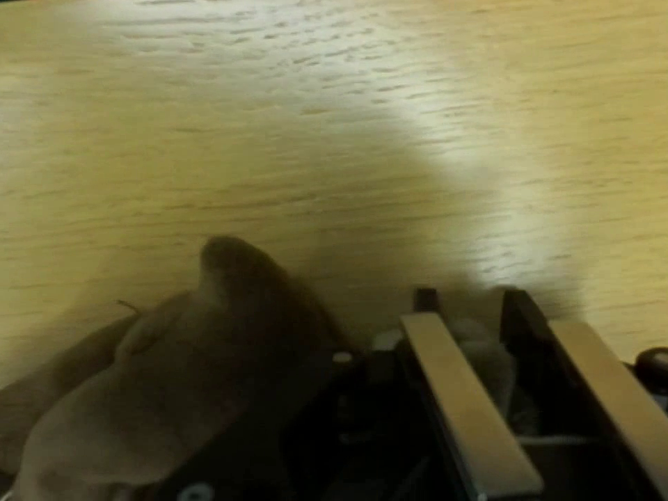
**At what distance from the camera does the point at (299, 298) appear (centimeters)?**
15.1 centimeters

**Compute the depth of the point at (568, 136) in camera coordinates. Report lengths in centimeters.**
15.5 centimeters

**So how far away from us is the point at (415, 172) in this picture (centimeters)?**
15.6 centimeters

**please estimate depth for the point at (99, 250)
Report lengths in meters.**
0.164 meters

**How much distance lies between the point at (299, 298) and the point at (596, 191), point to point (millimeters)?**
100 millimeters

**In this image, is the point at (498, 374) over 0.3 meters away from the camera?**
no

